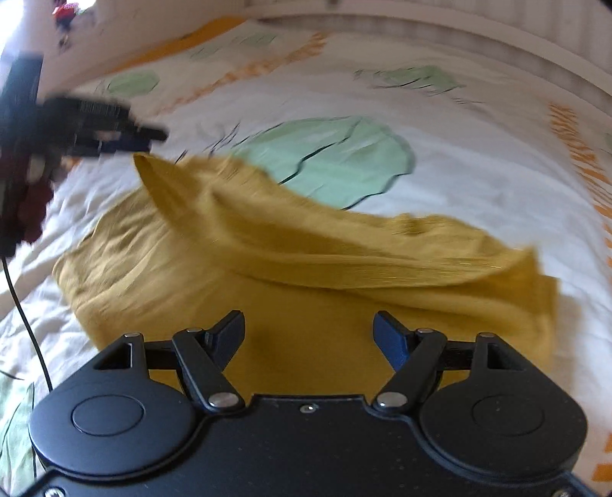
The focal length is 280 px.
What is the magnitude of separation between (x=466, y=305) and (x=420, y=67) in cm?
76.8

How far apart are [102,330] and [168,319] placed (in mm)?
59

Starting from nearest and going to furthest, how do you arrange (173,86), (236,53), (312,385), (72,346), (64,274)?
(312,385) < (72,346) < (64,274) < (173,86) < (236,53)

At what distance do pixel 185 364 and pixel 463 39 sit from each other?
103.0 cm

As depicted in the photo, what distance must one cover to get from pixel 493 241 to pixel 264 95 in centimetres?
48.3

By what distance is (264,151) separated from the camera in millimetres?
330

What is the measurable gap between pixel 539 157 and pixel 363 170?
29.2 centimetres

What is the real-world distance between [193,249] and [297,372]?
0.128 metres

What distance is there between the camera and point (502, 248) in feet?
0.623

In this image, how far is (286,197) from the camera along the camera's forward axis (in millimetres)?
265

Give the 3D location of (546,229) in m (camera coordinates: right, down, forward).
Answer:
(0.233, -0.023, 0.211)

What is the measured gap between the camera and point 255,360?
139 mm

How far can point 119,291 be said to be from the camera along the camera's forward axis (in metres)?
0.187

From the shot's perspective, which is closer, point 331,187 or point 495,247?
point 495,247

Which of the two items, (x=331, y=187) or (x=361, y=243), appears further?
(x=331, y=187)

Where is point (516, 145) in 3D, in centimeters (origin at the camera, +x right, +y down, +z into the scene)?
(31.0, -16.0, 32.5)

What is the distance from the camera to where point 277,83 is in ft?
1.799

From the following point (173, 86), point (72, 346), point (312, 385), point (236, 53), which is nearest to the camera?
point (312, 385)

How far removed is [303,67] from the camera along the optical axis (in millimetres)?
641

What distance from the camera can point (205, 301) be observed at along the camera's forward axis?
0.535ft

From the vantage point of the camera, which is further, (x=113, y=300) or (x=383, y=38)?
(x=383, y=38)

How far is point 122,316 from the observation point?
16.9cm

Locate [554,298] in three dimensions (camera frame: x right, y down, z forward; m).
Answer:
(0.181, 0.034, 0.152)
